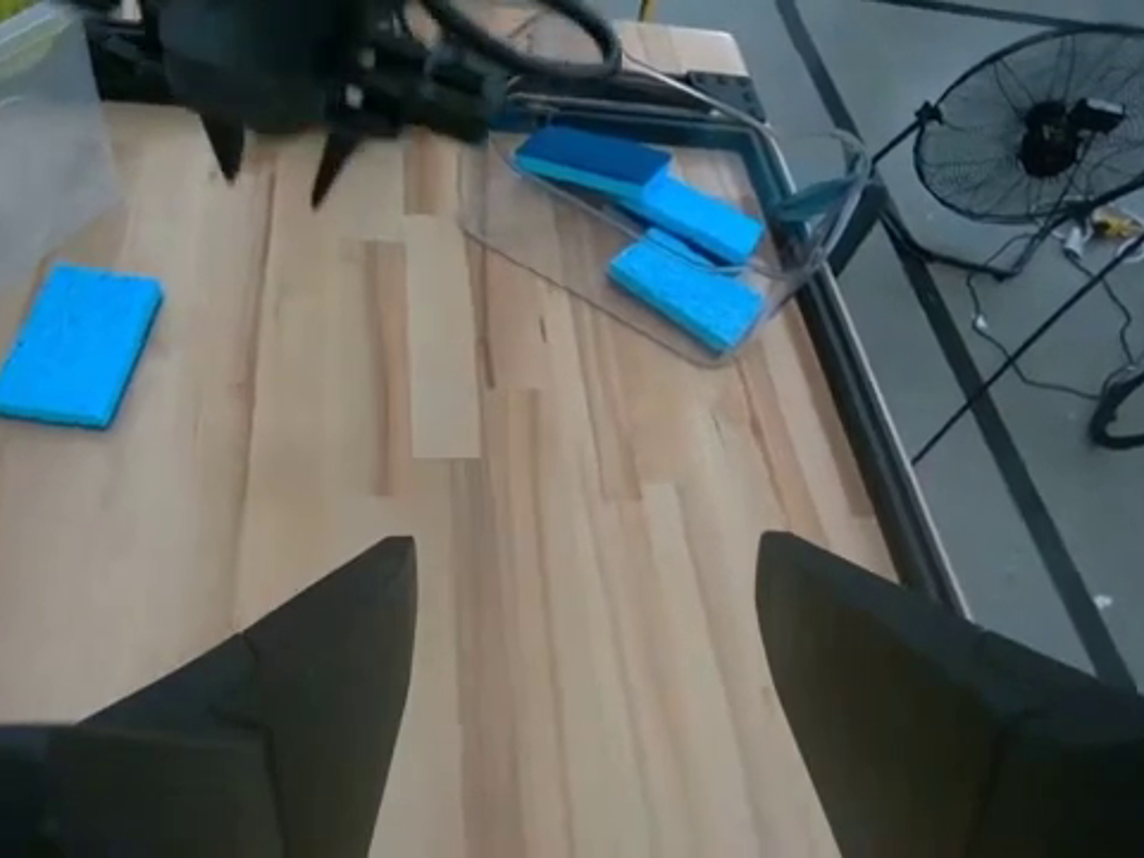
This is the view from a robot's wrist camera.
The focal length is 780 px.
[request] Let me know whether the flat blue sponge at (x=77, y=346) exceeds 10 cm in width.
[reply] no
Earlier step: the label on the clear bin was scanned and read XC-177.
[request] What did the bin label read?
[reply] The bin label read XC-177.
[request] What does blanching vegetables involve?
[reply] Brief boiling, then ice water
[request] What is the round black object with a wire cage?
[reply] A fan
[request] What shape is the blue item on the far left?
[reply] It is a flat rectangular block.
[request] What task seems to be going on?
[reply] Sorting sponges into a clear container
